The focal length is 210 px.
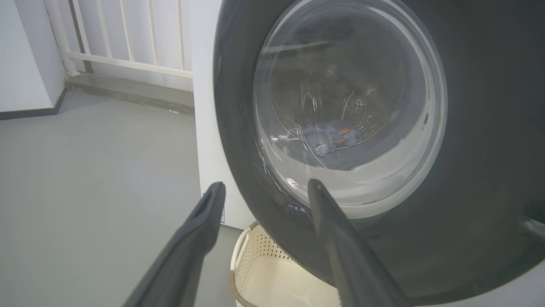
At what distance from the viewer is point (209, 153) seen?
51.2 centimetres

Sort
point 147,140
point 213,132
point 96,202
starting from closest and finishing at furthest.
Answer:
point 213,132
point 96,202
point 147,140

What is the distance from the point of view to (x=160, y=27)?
1.063 m

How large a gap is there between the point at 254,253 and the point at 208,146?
0.309m

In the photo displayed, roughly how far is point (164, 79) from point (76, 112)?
19.61 inches

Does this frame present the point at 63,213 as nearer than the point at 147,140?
Yes

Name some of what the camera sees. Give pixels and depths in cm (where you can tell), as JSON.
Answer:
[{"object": "glass", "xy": [330, 136]}, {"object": "door", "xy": [468, 170]}, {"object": "white railing", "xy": [127, 42], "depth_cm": 113.9}]

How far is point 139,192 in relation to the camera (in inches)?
28.16

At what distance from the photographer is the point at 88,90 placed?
1272 millimetres

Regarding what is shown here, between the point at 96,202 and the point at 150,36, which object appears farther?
the point at 150,36

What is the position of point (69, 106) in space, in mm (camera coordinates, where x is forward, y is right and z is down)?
(1145, -1157, -237)

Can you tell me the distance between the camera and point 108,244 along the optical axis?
0.546 metres

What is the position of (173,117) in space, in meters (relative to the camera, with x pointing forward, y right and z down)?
(1.186, -0.561, -0.175)

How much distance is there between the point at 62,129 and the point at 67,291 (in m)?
0.856

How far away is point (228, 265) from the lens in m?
0.555

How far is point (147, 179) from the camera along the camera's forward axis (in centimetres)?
77.4

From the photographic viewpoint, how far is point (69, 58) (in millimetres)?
1185

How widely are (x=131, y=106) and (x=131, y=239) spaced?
3.191 ft
